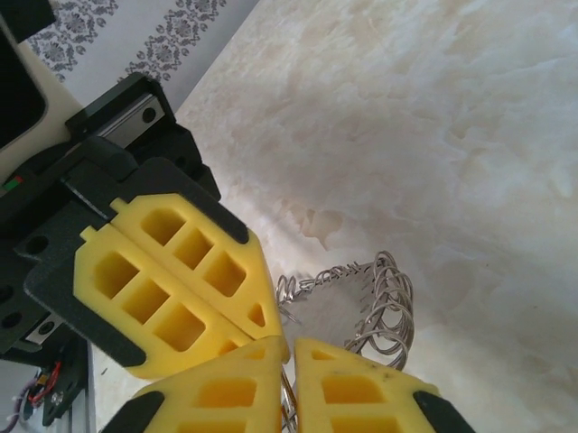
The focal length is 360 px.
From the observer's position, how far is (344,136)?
294 mm

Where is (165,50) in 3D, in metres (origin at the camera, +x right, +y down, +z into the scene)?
(-0.234, -0.323, 0.668)

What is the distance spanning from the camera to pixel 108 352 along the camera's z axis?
0.089 m

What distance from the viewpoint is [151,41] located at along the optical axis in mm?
652

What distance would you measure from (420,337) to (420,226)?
64 millimetres

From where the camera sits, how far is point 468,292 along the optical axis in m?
0.172

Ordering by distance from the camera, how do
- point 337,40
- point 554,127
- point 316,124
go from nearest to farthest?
1. point 554,127
2. point 316,124
3. point 337,40

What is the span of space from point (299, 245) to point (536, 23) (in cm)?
21.0

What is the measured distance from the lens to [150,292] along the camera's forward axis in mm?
99

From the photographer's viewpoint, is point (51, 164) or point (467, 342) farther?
point (467, 342)

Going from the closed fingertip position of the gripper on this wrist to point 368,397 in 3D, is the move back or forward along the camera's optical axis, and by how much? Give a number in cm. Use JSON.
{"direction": "back", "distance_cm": 2.2}

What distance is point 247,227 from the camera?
0.108m

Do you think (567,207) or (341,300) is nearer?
(567,207)

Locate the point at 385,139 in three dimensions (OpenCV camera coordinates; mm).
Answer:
(70, -59, 260)

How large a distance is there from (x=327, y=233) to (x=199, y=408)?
0.654 ft

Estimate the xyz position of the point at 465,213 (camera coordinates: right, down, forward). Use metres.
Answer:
(0.096, -0.004, 0.192)

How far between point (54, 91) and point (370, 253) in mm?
177

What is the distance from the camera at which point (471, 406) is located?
0.148 m

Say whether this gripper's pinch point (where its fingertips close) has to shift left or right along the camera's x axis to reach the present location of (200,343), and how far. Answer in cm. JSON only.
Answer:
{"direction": "left", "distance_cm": 2.4}

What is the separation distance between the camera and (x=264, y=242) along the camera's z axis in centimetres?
29.7

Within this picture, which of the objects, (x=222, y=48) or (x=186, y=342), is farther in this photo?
(x=222, y=48)

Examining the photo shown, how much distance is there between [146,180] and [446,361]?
150 mm

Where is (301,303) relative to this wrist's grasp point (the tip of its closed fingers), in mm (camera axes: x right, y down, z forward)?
(7, 20, 141)

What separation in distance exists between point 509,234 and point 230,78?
0.490 meters

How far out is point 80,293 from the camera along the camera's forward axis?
0.300 feet

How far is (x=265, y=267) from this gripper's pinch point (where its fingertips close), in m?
0.026

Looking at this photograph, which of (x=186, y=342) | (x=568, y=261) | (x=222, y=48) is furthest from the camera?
(x=222, y=48)
